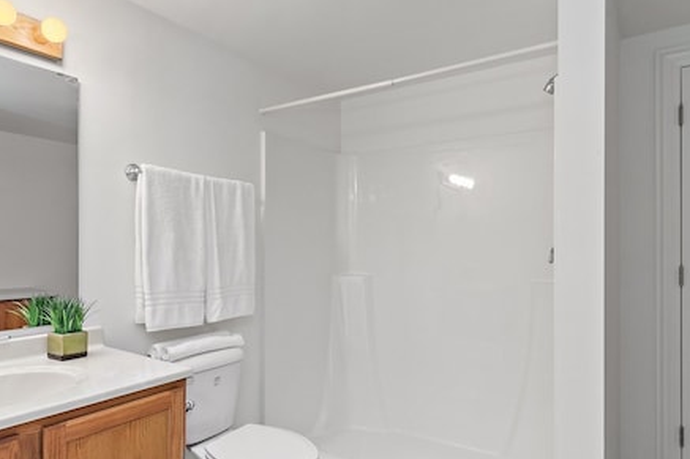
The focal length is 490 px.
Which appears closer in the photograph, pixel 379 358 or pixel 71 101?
pixel 71 101

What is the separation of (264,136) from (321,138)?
58 centimetres

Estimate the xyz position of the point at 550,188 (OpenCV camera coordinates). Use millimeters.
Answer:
(1040, -206, 2571)

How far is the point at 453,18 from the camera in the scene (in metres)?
2.16

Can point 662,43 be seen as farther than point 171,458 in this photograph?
Yes

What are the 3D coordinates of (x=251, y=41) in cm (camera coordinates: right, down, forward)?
(-45, -89, 233)

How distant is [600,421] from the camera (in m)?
1.60

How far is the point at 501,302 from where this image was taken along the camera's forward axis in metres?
2.70

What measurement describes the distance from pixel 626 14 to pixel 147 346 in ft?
8.30

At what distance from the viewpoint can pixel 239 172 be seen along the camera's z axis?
247 centimetres

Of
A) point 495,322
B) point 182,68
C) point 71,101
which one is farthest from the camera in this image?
point 495,322

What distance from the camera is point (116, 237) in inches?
74.5

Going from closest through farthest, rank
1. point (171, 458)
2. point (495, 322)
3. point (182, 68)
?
1. point (171, 458)
2. point (182, 68)
3. point (495, 322)

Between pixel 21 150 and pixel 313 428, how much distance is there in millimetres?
2121

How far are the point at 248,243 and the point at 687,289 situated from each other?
81.7 inches

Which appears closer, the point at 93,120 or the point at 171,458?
the point at 171,458

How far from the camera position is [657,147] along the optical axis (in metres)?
2.42

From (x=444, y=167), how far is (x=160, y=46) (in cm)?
165

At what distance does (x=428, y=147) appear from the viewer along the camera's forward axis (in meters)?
2.95

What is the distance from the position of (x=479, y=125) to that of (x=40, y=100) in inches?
83.9

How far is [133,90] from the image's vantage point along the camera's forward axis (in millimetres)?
1972

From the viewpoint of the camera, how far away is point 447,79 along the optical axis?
2.87 metres

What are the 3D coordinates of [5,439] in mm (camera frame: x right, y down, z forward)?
(-771, 477, 1050)
